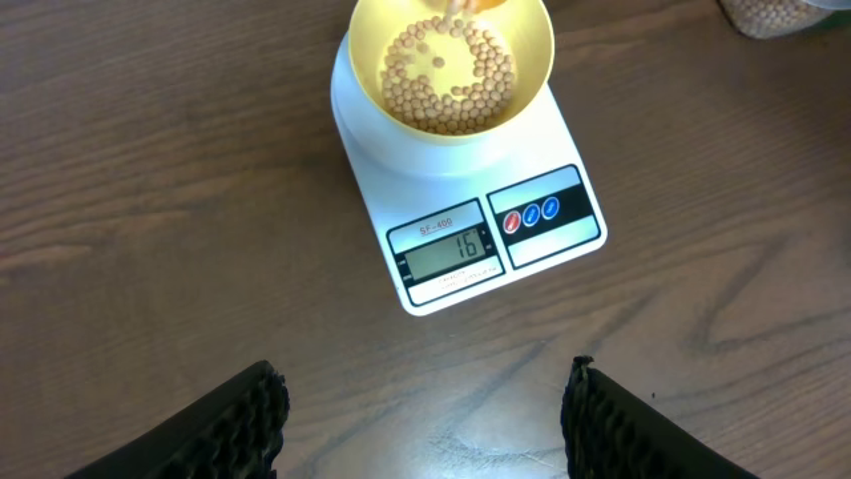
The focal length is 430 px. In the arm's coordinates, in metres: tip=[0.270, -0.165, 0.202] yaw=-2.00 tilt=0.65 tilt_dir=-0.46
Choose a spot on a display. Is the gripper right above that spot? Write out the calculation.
Display: pixel (456, 248)
Where the gripper would land: (419, 346)
Gap right in the picture ≈ 0.025 m
Gap up in the picture ≈ 0.066 m
Picture right, in the arm's axes = (cos(yaw), sin(yaw)) = (cos(-2.00), sin(-2.00)) = (-0.416, -0.909)
Picture up, in the arm's axes = (-sin(yaw), cos(yaw)) = (0.909, -0.416)
Move = gap right × picture right + gap up × picture up = 0.025 × (-0.416, -0.909) + 0.066 × (0.909, -0.416) = (0.050, -0.050) m
New position = tip + move = (0.270, -0.165) + (0.050, -0.050) = (0.320, -0.215) m
Distance to move = √(0.050² + (-0.050)²) = 0.071 m
Lined up (within 0.02 m)? 0.071 ≥ 0.02, so no
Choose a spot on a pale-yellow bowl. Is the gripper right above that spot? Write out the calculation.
Pale-yellow bowl: pixel (529, 44)
Where the gripper would land: (419, 346)
Gap right in the picture ≈ 0.066 m
Gap up in the picture ≈ 0.187 m
Picture right, in the arm's axes = (cos(yaw), sin(yaw)) = (cos(-2.00), sin(-2.00)) = (-0.416, -0.909)
Picture up, in the arm's axes = (-sin(yaw), cos(yaw)) = (0.909, -0.416)
Move = gap right × picture right + gap up × picture up = 0.066 × (-0.416, -0.909) + 0.187 × (0.909, -0.416) = (0.143, -0.138) m
New position = tip + move = (0.270, -0.165) + (0.143, -0.138) = (0.413, -0.303) m
Distance to move = √(0.143² + (-0.138)²) = 0.199 m
Lined up (within 0.02 m)? 0.199 ≥ 0.02, so no
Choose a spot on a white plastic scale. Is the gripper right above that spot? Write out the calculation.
White plastic scale: pixel (483, 206)
Where the gripper would land: (419, 346)
Gap right in the picture ≈ 0.043 m
Gap up in the picture ≈ 0.094 m
Picture right, in the arm's axes = (cos(yaw), sin(yaw)) = (cos(-2.00), sin(-2.00)) = (-0.416, -0.909)
Picture up, in the arm's axes = (-sin(yaw), cos(yaw)) = (0.909, -0.416)
Move = gap right × picture right + gap up × picture up = 0.043 × (-0.416, -0.909) + 0.094 × (0.909, -0.416) = (0.068, -0.078) m
New position = tip + move = (0.270, -0.165) + (0.068, -0.078) = (0.338, -0.243) m
Distance to move = √(0.068² + (-0.078)²) = 0.103 m
Lined up (within 0.02 m)? 0.103 ≥ 0.02, so no
